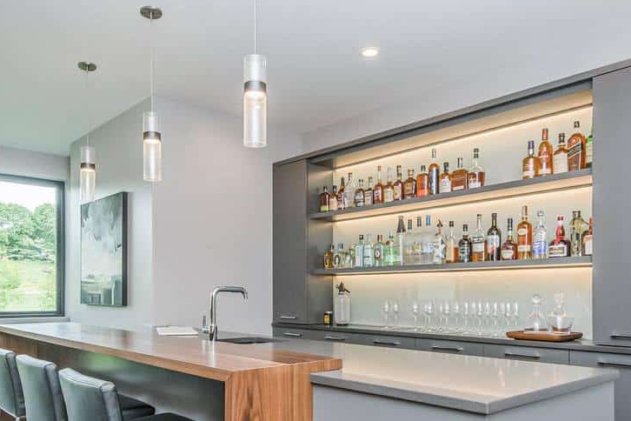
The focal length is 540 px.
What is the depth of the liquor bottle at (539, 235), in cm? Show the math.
Edges: (540, 210), (540, 259)
Actual size ≈ 29.9 cm
Size in pixels = 259 − 210 = 49 px
Distance = focal length × actual size / size in pixels = 540 × 29.9 / 49 = 329.5 cm
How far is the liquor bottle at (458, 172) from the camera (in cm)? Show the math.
Edges: (458, 157), (458, 190)
Actual size ≈ 22.4 cm
Size in pixels = 190 − 157 = 33 px
Distance = focal length × actual size / size in pixels = 540 × 22.4 / 33 = 366.5 cm
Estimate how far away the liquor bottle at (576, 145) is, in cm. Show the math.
Edges: (576, 120), (576, 171)
Actual size ≈ 28.9 cm
Size in pixels = 171 − 120 = 51 px
Distance = focal length × actual size / size in pixels = 540 × 28.9 / 51 = 306.0 cm
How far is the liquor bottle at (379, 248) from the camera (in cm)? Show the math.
Edges: (378, 234), (378, 266)
Actual size ≈ 25.7 cm
Size in pixels = 266 − 234 = 32 px
Distance = focal length × actual size / size in pixels = 540 × 25.7 / 32 = 433.7 cm
